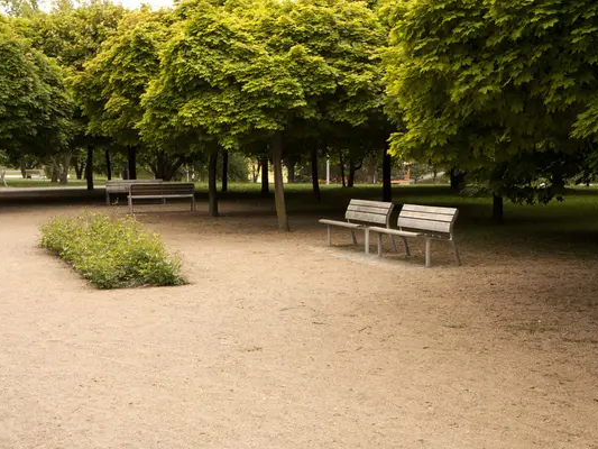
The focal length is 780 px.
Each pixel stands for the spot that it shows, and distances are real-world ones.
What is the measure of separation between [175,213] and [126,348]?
1762cm

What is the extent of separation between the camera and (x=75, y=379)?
19.6ft

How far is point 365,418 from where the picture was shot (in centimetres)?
508

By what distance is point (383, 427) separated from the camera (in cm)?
490

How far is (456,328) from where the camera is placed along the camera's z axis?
7840 mm

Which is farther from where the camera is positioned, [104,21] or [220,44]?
[104,21]

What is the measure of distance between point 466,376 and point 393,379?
1.92 feet

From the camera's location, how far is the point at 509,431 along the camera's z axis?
4801mm

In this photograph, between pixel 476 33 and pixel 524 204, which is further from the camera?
pixel 524 204

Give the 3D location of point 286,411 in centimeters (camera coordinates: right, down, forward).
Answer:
(-8, 125, 521)

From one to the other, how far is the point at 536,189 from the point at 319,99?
519 centimetres

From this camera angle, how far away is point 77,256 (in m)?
12.2

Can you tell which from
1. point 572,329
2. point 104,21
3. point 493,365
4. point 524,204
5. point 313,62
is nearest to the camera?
point 493,365

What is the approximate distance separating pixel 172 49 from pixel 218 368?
41.7 ft

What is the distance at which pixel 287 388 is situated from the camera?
5744 mm

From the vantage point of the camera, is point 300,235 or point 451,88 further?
point 300,235

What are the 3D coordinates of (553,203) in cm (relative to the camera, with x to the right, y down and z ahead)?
(905, -74, 2752)

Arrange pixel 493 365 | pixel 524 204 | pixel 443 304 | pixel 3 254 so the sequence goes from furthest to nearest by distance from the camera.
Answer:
1. pixel 524 204
2. pixel 3 254
3. pixel 443 304
4. pixel 493 365

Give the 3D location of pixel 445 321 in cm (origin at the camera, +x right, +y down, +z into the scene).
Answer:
(155, 102, 817)

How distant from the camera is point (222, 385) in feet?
19.1

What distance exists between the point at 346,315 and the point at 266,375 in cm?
249

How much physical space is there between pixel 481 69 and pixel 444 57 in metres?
0.47

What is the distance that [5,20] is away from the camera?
3087 centimetres
